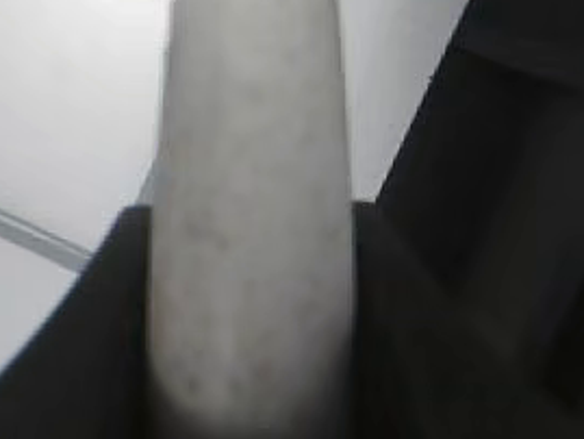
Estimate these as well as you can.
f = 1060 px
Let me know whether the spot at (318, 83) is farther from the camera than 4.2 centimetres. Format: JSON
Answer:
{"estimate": true}
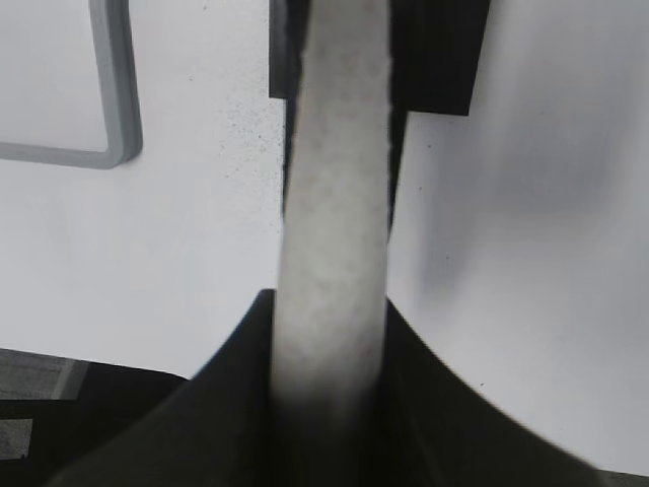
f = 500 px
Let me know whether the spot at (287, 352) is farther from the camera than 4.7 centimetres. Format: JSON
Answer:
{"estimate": true}
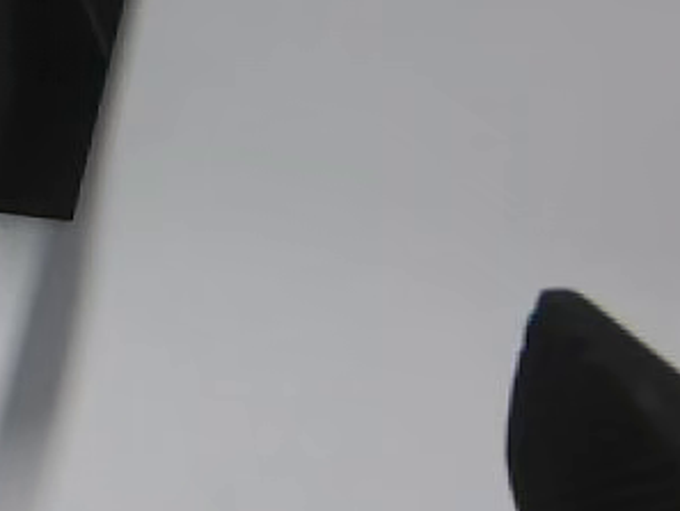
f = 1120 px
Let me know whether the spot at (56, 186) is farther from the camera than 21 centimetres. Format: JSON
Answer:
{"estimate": true}
